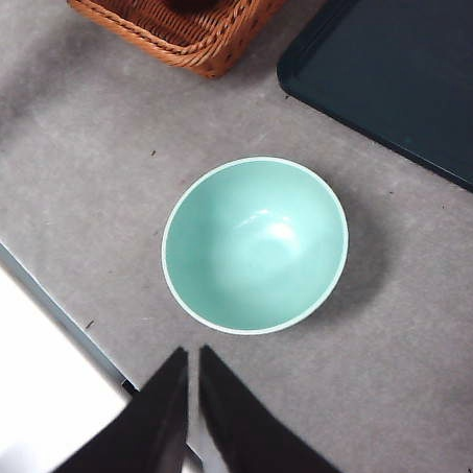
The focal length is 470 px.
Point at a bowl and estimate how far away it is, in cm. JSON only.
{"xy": [255, 245], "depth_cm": 35.3}
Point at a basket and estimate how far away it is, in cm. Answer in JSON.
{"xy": [184, 26], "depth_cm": 44.2}
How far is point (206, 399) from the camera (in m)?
0.101
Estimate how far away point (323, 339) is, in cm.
31.8
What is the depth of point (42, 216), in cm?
43.2
